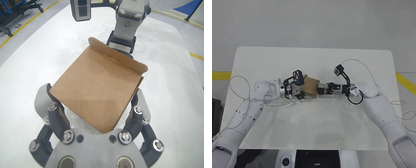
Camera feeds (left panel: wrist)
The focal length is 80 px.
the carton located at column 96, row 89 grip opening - 9 cm
